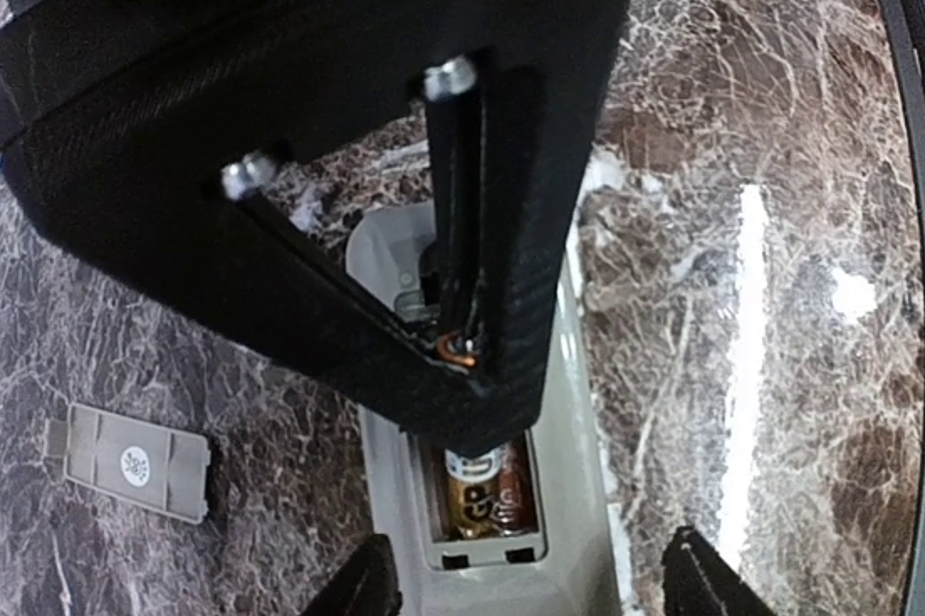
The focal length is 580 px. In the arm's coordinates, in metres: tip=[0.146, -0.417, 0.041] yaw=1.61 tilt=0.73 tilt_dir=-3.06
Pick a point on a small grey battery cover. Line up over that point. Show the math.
Small grey battery cover: at (140, 462)
Going straight down, the gripper lands at: (535, 550)
Gap right in the picture ≈ -0.108 m
Gap up in the picture ≈ 0.009 m
Picture right, in the arm's axes = (cos(yaw), sin(yaw)) = (cos(1.61), sin(1.61)) = (-0.039, 0.999)
Picture up, in the arm's axes = (-sin(yaw), cos(yaw)) = (-0.999, -0.039)
Move = gap right × picture right + gap up × picture up = -0.108 × (-0.039, 0.999) + 0.009 × (-0.999, -0.039) = (-0.005, -0.108) m
Target = tip + move = (0.146, -0.417) + (-0.005, -0.108) = (0.141, -0.525) m
Length of the move = √((-0.005)² + (-0.108)²) = 0.108 m
Lined up before the move (within 0.02 m)? 0.108 ≥ 0.02, so no
